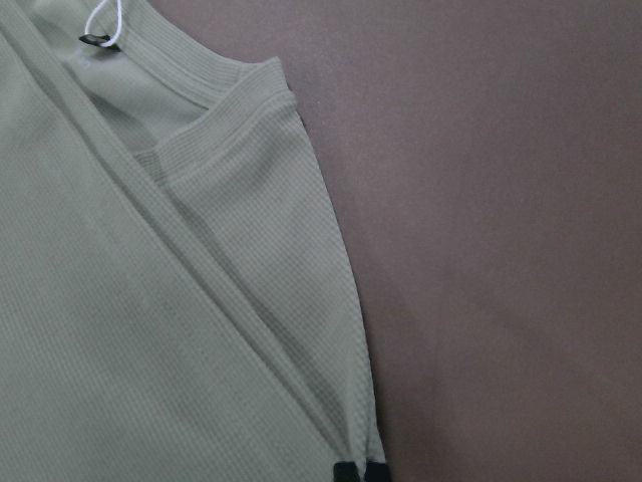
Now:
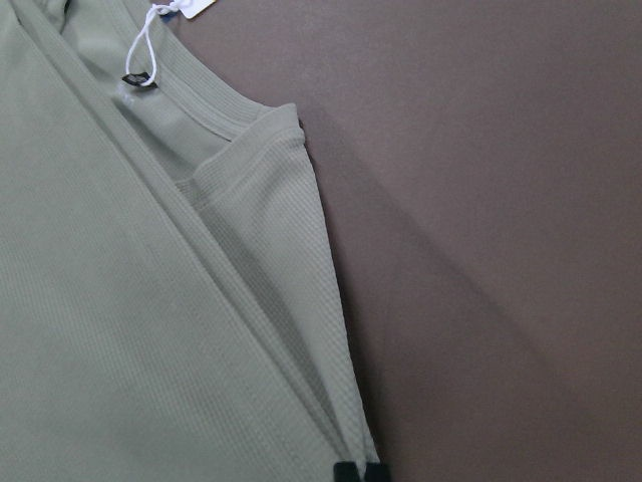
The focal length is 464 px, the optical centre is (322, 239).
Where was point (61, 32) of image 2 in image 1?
out of view
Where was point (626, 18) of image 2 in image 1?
out of view
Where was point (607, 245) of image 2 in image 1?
out of view
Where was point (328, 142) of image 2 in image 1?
[323, 107]
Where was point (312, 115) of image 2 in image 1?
[304, 79]
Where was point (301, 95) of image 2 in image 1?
[291, 57]
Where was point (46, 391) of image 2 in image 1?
out of view
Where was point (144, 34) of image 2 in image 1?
out of view
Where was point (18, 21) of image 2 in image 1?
out of view
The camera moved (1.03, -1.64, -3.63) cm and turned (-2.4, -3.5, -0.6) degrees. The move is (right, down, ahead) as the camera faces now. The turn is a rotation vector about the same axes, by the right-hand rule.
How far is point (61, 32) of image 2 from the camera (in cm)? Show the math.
In image 1: out of view, so can't triangulate
Depth ≈ 29.1 cm
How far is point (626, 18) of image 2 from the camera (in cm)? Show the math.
In image 1: out of view, so can't triangulate
Depth ≈ 21.6 cm
